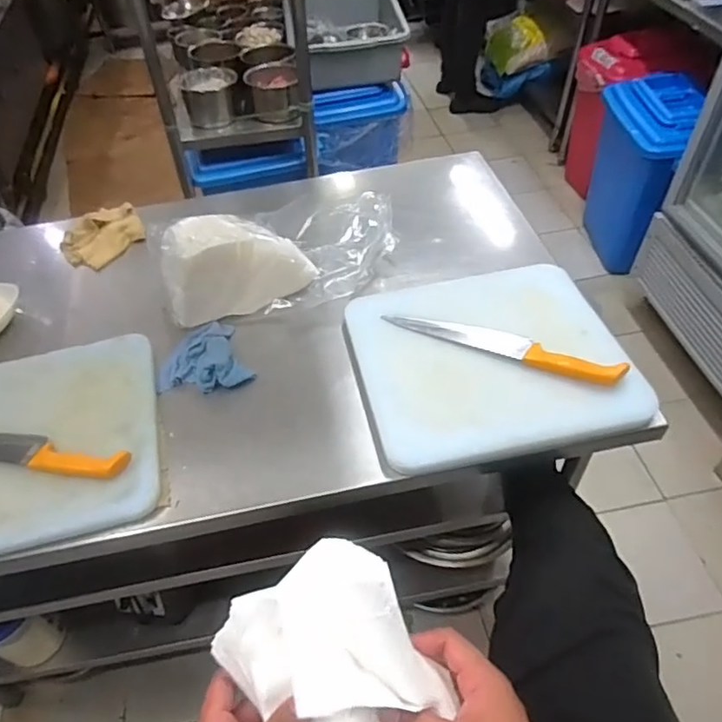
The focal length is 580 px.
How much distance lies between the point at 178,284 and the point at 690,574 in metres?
1.460

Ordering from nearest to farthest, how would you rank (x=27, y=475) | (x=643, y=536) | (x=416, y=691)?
(x=416, y=691), (x=27, y=475), (x=643, y=536)

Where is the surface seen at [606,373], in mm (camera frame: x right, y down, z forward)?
(342, 17, 839)

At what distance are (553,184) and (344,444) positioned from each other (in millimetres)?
2287

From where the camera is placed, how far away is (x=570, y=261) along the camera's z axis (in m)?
2.426

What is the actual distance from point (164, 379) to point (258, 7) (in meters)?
1.828

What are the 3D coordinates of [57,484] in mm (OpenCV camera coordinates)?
(-418, 170, 779)

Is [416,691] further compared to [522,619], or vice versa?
[522,619]

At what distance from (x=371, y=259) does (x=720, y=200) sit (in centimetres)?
121.4

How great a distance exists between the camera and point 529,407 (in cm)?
83.2

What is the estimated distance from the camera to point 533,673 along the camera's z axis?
1.891ft

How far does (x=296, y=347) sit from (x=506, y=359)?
0.339m

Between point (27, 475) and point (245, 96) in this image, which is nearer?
point (27, 475)

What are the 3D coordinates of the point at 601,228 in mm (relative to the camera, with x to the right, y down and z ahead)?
(901, -499, 2248)

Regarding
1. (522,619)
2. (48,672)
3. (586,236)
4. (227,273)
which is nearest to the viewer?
(522,619)

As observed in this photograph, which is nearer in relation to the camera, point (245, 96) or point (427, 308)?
point (427, 308)

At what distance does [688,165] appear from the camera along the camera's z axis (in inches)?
67.44

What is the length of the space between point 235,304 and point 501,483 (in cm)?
60.0

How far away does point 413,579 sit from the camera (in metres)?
1.362

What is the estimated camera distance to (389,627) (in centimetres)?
40.4

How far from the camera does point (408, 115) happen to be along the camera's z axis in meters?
2.202

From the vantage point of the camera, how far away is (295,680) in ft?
1.278

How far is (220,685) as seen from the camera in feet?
1.476
